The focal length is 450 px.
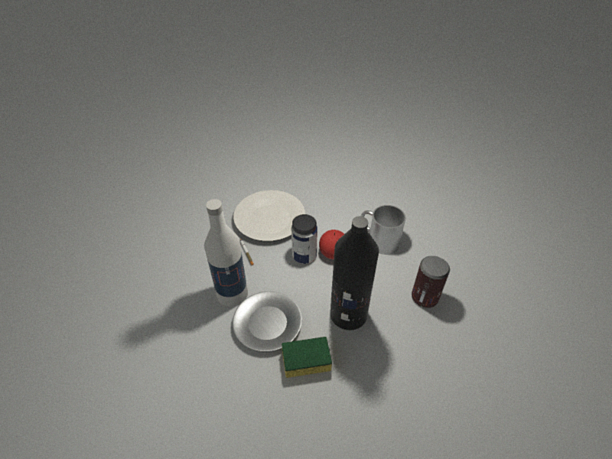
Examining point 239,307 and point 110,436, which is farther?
point 239,307

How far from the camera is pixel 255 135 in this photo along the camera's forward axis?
1.54 meters

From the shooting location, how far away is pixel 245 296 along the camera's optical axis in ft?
3.52

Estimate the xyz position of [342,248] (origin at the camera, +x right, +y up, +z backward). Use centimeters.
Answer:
(7.0, -3.6, -86.1)

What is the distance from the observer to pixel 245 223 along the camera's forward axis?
124.3 cm

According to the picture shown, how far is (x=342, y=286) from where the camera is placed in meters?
0.92

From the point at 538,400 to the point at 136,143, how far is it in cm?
136.8

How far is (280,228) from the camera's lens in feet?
4.06

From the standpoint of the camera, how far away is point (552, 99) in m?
1.70

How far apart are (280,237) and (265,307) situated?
0.21 metres

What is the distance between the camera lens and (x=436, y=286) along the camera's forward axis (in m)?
1.00

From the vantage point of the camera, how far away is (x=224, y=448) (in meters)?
0.85

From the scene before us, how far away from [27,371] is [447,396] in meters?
0.89

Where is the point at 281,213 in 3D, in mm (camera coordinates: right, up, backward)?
(-69, 45, -1278)

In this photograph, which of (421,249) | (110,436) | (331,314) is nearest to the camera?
(110,436)

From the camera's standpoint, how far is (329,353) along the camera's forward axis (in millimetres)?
944

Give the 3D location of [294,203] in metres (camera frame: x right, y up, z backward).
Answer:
(-0.032, 0.074, -1.287)

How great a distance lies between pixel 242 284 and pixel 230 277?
0.187 ft

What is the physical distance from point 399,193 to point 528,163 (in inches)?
17.95

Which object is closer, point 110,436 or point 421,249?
point 110,436

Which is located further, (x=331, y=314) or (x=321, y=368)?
(x=331, y=314)

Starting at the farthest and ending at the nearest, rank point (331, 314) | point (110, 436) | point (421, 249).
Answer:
point (421, 249) > point (331, 314) > point (110, 436)

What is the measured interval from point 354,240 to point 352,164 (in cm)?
64.4
